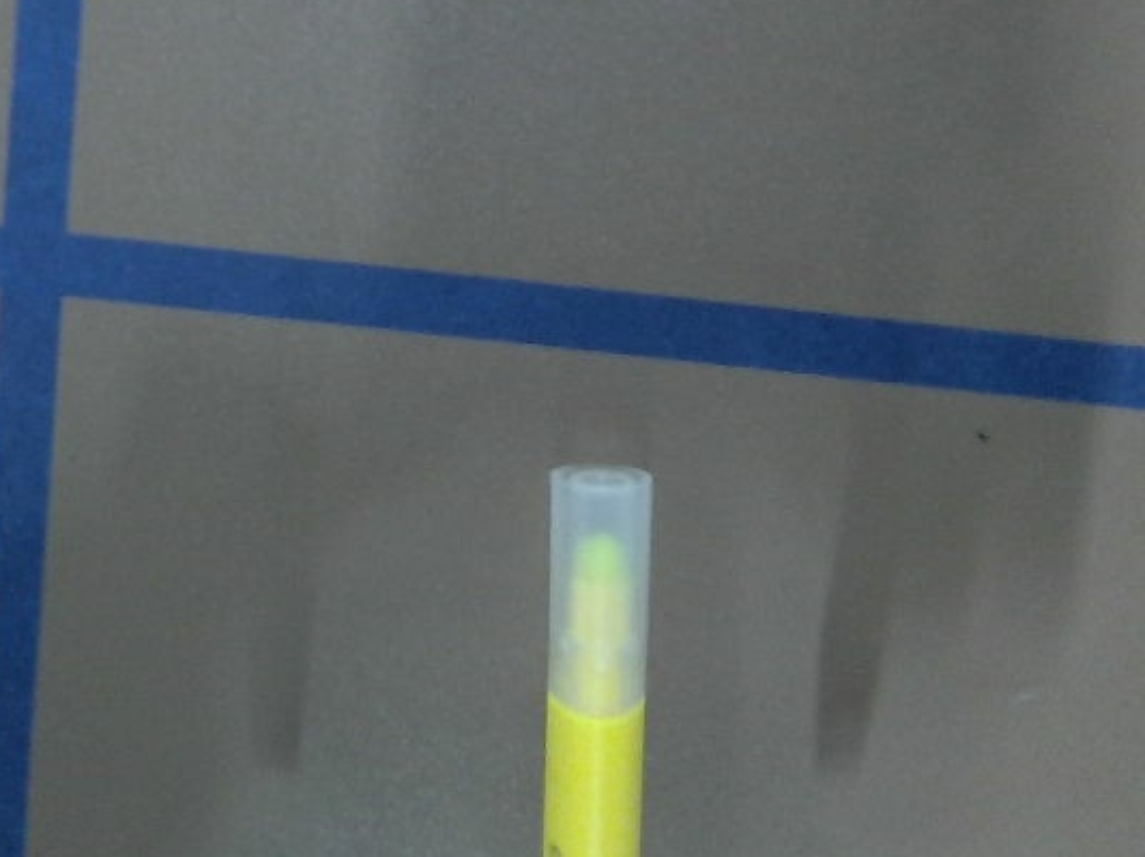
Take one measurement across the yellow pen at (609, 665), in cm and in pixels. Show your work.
Physical span ≈ 1.5 cm
Opposite edges: (551, 664), (646, 666)
Apparent span = √((646 − 551)² + (666 − 664)²) = 95 px
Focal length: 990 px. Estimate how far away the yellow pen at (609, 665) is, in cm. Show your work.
Distance from the camera = focal length × physical span ÷ apparent span = 990 × 1.5 ÷ 95 = 15.6 cm
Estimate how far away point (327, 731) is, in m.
0.167
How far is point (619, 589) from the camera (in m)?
0.155
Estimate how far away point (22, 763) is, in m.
0.168
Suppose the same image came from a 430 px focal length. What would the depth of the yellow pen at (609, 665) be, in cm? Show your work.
Distance from the camera = focal length × physical span ÷ apparent span = 430 × 1.5 ÷ 95 = 6.8 cm
